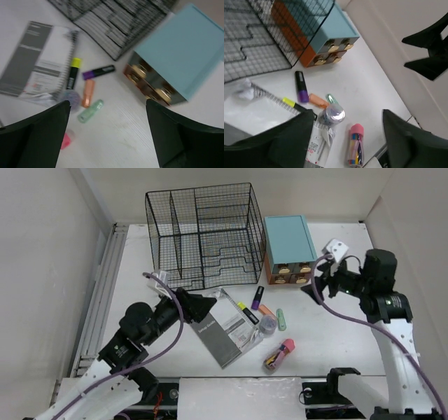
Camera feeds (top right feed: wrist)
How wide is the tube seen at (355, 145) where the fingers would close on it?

0.040m

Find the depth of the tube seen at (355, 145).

0.447m

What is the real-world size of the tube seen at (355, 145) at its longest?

0.124m

